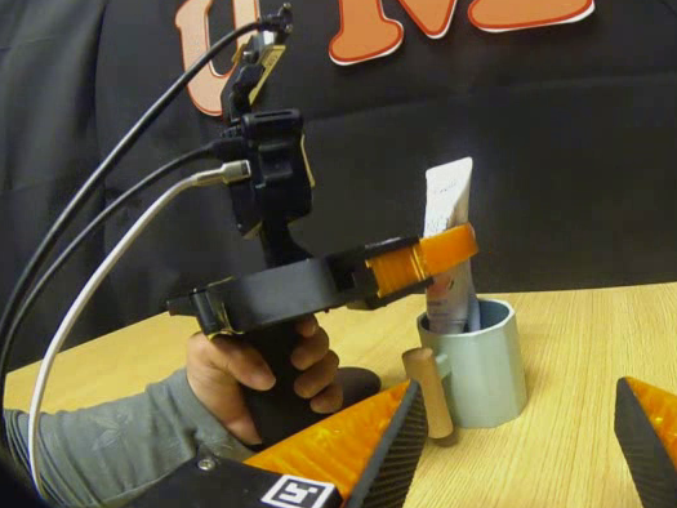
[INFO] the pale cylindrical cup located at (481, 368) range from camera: 26.3 centimetres
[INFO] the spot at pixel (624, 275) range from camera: 43.5 centimetres
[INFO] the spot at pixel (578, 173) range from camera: 41.2 centimetres
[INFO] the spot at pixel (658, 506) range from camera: 6.3 centimetres
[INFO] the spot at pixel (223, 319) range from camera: 18.4 centimetres
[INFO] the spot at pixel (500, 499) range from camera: 19.2 centimetres
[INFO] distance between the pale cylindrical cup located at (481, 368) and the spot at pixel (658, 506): 20.1 centimetres
